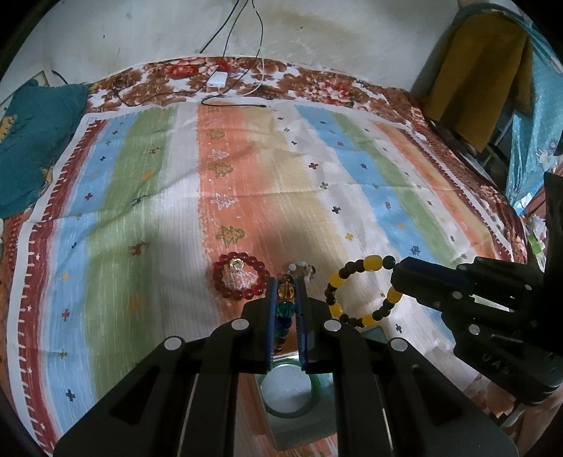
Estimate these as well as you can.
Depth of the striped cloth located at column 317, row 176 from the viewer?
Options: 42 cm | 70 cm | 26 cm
42 cm
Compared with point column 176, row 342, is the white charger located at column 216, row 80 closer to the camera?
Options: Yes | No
No
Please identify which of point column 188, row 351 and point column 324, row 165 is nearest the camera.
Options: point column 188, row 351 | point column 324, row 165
point column 188, row 351
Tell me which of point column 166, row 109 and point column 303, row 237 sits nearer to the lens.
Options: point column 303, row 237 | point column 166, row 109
point column 303, row 237
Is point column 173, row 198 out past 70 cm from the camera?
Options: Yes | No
No
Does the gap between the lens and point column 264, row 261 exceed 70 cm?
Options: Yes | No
No
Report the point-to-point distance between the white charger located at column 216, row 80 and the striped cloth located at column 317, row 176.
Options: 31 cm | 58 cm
58 cm
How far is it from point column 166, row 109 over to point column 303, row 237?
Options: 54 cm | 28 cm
54 cm
